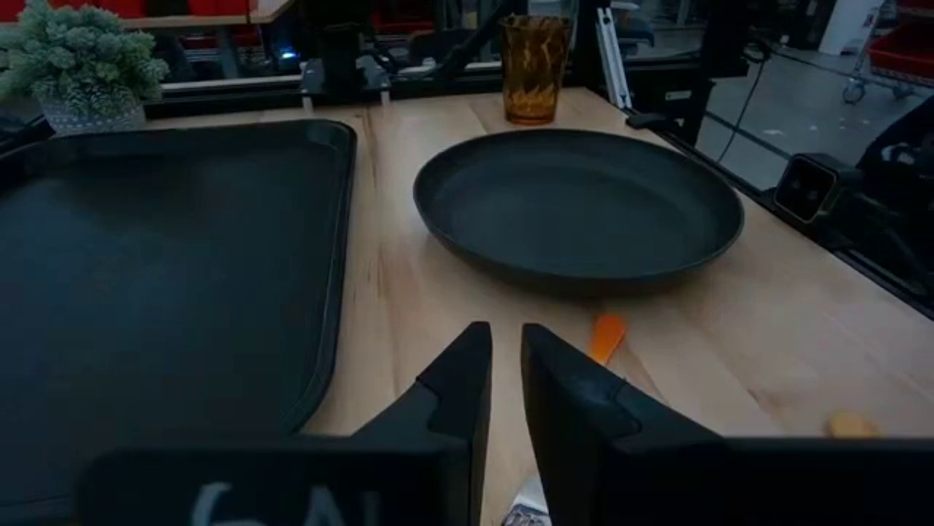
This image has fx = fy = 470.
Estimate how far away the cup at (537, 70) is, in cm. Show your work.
Physical size ≈ 7.3 cm
Edges: (504, 70), (562, 70)
Apparent size = 562 - 504 = 58 px
Depth = focal length × physical size / apparent size = 470 × 7.3 / 58 = 59.2 cm
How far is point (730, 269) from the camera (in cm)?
35.5
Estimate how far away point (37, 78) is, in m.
0.490
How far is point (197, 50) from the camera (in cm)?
326.5
